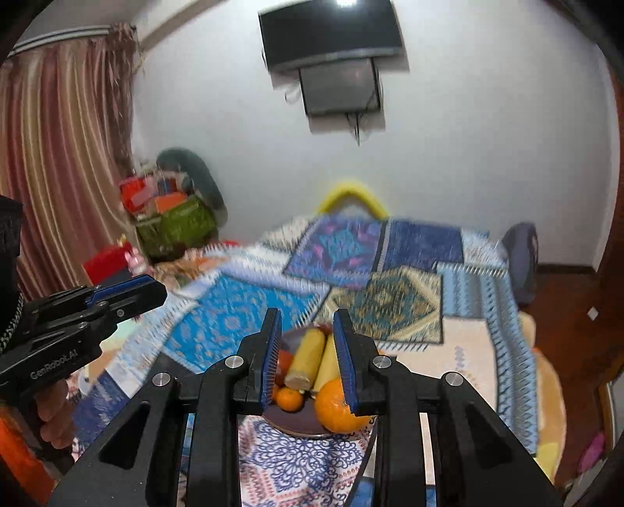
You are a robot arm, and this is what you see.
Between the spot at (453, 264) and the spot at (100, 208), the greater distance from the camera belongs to the spot at (100, 208).
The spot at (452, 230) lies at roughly 52cm from the camera.
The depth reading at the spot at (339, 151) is 122cm.
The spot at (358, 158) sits 121cm from the camera.
